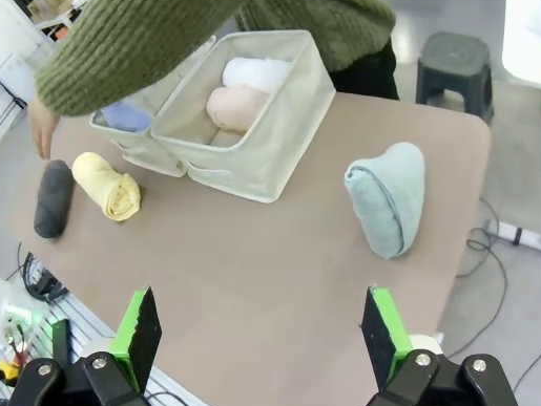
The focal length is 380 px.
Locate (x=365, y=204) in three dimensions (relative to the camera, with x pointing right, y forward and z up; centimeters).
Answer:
(10.3, 40.8, -0.1)

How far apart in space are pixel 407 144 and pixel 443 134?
84 millimetres

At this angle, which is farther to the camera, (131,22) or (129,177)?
(129,177)

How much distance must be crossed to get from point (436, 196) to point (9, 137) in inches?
168.61

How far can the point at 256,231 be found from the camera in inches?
24.80

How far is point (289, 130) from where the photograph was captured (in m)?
0.618

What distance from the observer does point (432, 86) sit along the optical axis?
1.383m

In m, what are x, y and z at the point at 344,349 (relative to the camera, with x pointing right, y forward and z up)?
(0.100, 0.484, -0.198)

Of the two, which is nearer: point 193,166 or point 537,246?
point 193,166

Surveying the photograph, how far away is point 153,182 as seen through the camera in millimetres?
785

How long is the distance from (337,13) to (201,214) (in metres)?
0.454

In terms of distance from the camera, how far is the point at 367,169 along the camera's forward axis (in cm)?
37.7

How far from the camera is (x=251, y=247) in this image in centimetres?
61.9

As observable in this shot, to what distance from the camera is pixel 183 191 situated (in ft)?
2.421

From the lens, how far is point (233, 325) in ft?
1.835

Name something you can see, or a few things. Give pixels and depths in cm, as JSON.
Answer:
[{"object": "white roll", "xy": [256, 73], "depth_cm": 70.9}]

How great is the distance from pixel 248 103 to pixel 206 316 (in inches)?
14.95
